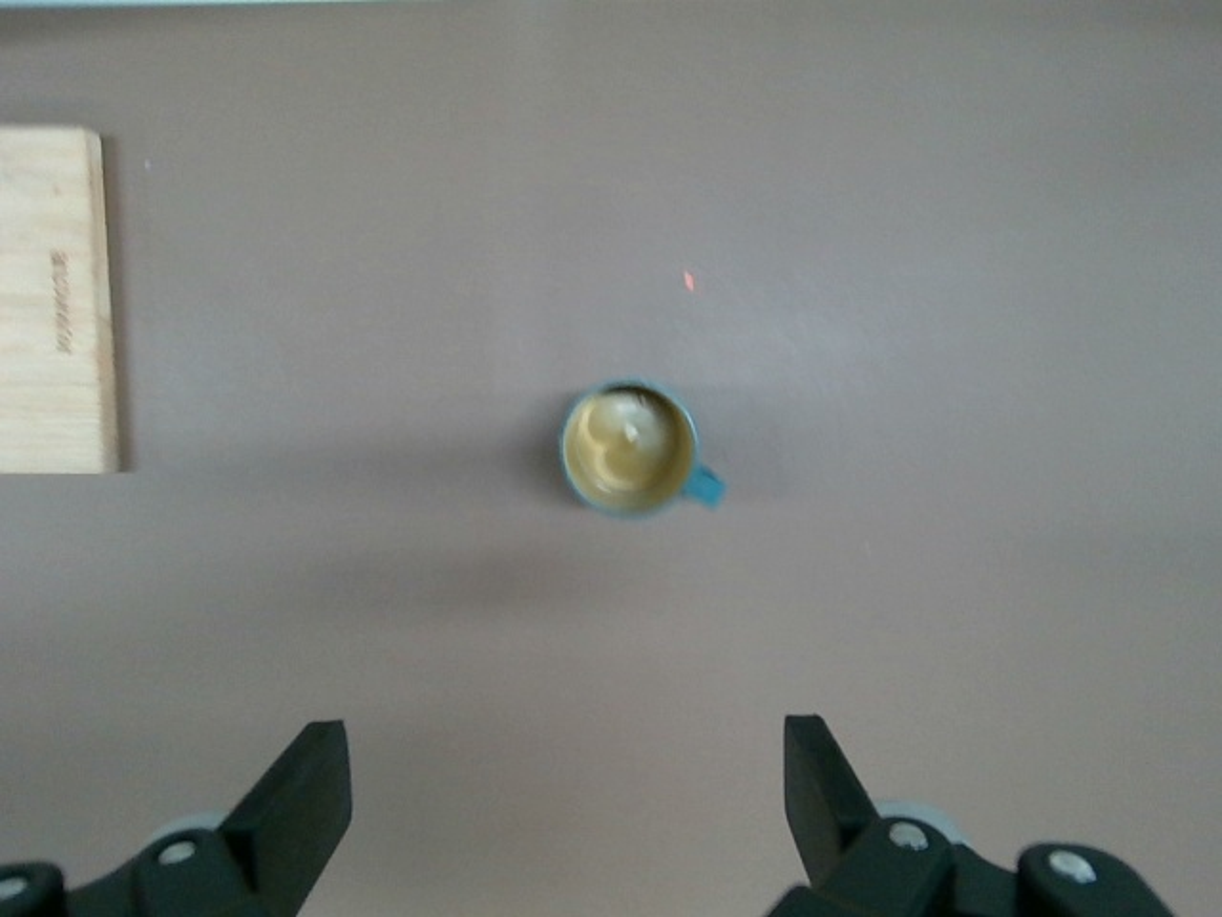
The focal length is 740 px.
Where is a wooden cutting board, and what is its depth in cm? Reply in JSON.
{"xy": [58, 354], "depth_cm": 51.5}
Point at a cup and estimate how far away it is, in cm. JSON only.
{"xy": [631, 444], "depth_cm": 52.6}
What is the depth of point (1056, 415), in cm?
52.2
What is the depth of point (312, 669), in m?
0.550
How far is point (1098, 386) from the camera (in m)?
0.519
